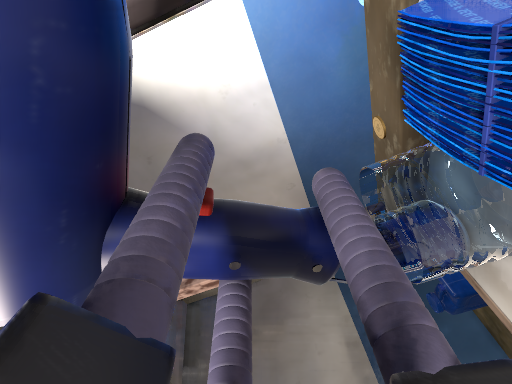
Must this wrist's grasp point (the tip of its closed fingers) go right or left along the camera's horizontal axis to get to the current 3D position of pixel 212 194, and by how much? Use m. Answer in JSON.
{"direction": "left", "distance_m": 0.017}

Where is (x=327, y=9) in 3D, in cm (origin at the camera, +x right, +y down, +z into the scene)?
(36.7, -93.8, 133.8)

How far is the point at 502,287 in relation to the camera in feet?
0.77

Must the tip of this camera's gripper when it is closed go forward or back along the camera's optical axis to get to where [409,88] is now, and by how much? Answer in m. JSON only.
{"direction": "forward", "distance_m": 0.034}

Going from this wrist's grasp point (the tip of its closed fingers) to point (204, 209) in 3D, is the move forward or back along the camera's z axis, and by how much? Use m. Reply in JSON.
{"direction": "back", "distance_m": 0.037}

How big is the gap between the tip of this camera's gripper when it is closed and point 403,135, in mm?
190

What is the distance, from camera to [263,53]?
56.30 inches

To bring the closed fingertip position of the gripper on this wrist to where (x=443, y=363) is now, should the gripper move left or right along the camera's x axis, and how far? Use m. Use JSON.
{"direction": "right", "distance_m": 0.040}

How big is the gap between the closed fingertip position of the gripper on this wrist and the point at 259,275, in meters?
0.04

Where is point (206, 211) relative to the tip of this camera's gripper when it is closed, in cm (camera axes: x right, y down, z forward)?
(-1.9, 0.8, -3.7)

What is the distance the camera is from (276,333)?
8.103 ft

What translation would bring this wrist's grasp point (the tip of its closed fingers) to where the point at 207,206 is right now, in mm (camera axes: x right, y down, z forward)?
(-18, 6, -38)

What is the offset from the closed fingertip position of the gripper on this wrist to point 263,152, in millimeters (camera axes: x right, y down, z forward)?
(54, -280, 1705)

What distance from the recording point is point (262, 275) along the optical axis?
12.0 centimetres

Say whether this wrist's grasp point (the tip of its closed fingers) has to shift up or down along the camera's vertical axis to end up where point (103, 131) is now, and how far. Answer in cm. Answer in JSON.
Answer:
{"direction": "up", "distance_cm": 1.7}

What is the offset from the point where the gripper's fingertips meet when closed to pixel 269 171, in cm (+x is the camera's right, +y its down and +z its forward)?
(10.3, -15.4, 182.0)

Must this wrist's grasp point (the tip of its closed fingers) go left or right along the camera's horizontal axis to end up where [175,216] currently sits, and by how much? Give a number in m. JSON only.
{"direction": "left", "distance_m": 0.020}
